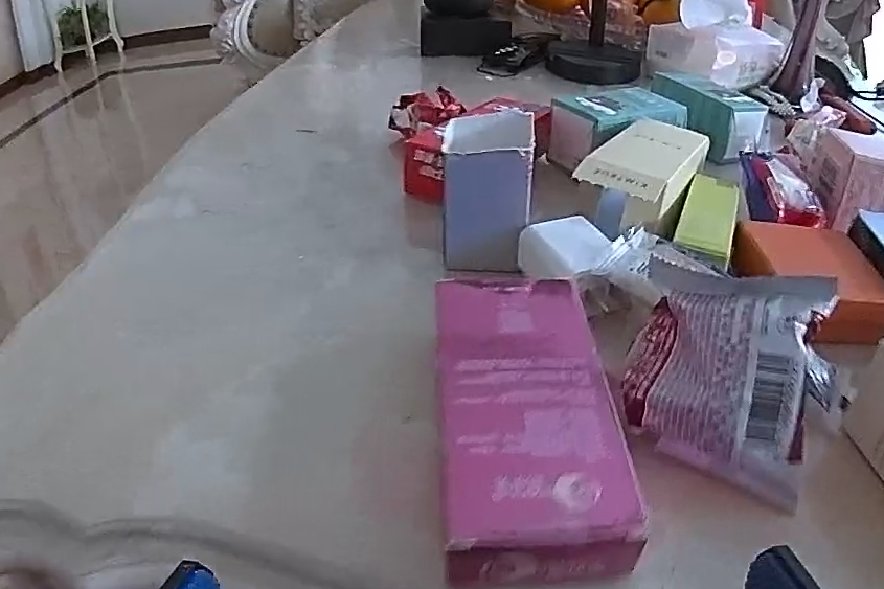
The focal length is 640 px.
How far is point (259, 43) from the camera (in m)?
1.398
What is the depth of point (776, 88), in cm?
58.1
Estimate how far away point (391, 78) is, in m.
0.555
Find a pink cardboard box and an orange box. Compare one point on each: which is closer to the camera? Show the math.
Pink cardboard box: pixel (538, 469), depth ≈ 18.4 cm
Orange box: pixel (765, 247), depth ≈ 28.7 cm
Comparison: 18.4 < 28.7
Closer: pink cardboard box
